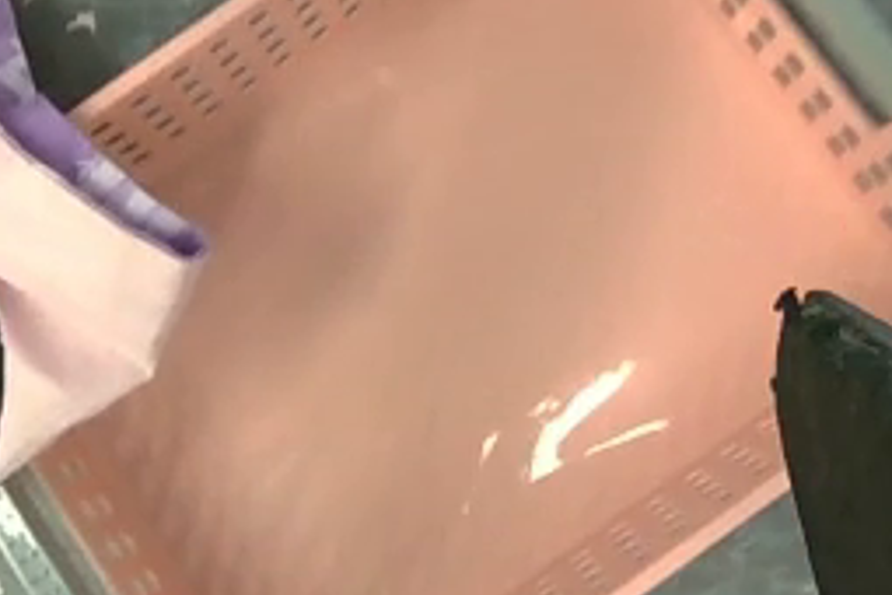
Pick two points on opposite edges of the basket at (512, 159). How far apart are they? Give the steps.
Physical span ~ 20.7 cm
Edges: (232, 2), (651, 585)
Span in pixels = sqrt((651 - 232)**2 + (585 - 2)**2) = 718 px
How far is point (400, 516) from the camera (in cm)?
46.5
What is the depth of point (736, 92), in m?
0.48
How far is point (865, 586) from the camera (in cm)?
12.1
